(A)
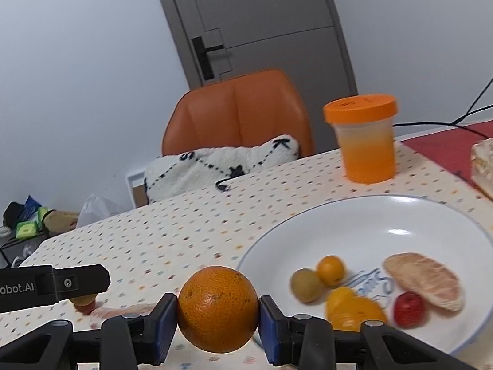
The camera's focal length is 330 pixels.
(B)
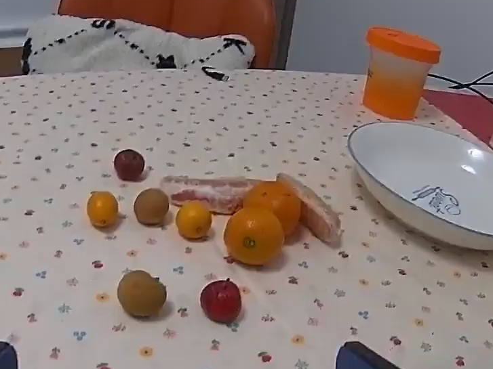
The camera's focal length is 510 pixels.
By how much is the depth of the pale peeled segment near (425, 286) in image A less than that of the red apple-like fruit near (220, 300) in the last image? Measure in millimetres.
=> 97mm
